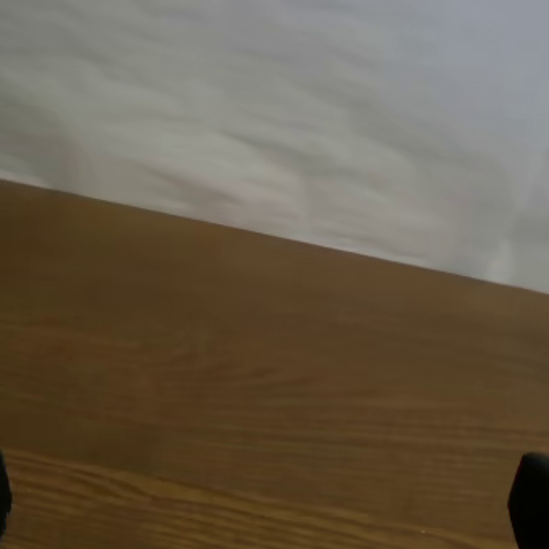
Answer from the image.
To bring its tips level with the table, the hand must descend 7.0 inches.
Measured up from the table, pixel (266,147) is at 4.0 inches.
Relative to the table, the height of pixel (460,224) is 2.4 inches.
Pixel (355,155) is 4.4 inches above the table.
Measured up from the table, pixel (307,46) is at 8.3 inches.
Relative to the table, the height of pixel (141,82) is 5.6 inches.
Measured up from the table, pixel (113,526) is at 0.0 inches.
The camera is 10.1 inches above the table.
